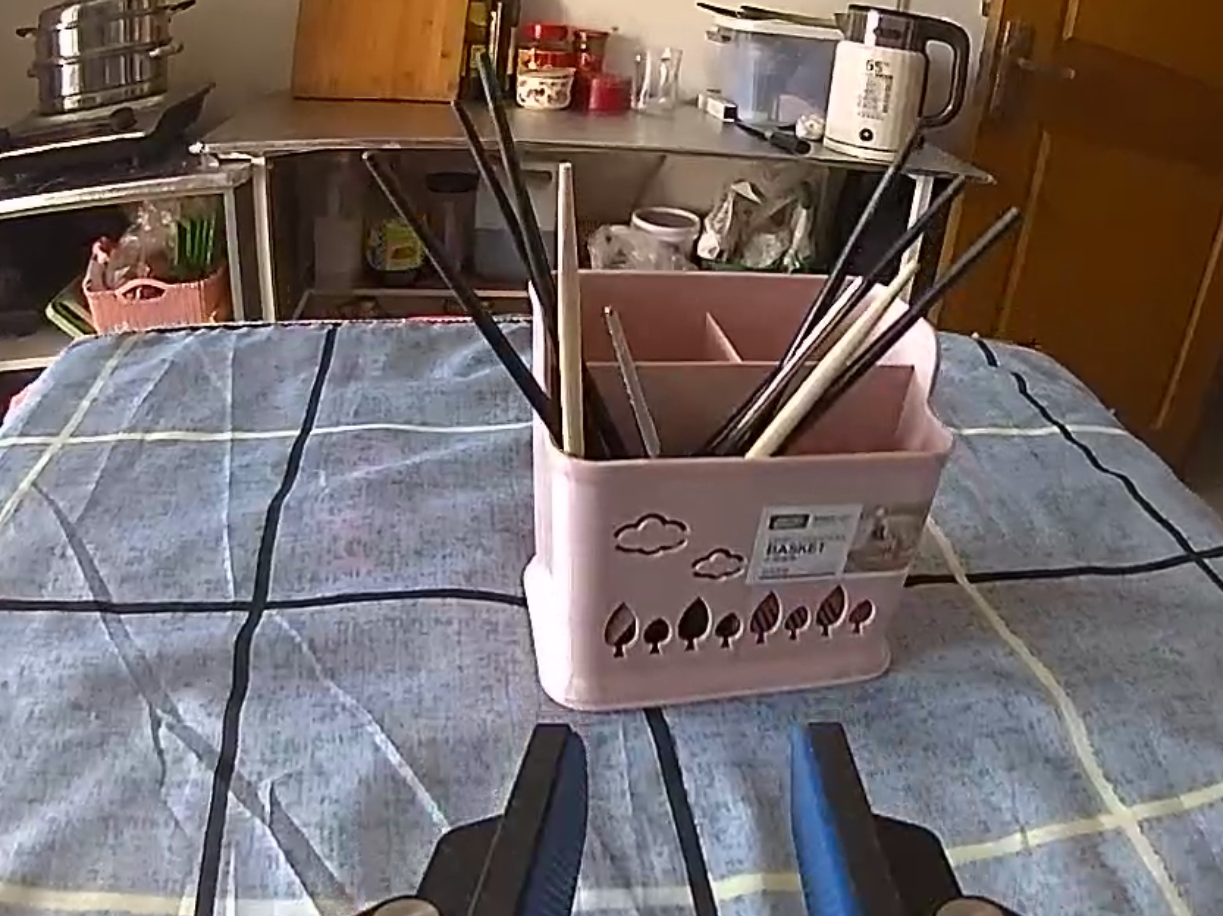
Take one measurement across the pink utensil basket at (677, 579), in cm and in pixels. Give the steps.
Physical size ≈ 17.2 cm
Opposite edges: (731, 696), (747, 275)
Apparent size = √((747 − 731)² + (696 − 275)²) = 421 px
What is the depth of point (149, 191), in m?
1.031
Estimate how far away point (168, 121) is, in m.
1.101
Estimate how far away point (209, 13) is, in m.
1.296
